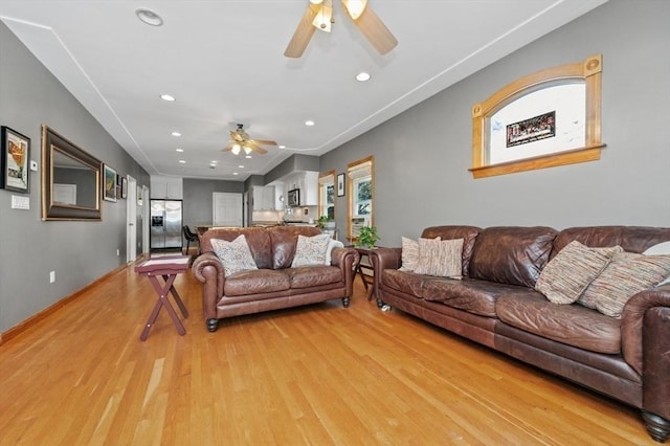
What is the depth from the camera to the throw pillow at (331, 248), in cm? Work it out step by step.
Edge pixels: (336, 239), (329, 265)
Real size across the line of sight ≈ 34.7 cm
Size in the image = √((336 - 329)² + (265 - 239)²) = 27 px
Focal length ≈ 280 px
Distance = focal length × real size / size in the image = 280 × 34.7 / 27 = 359.9 cm
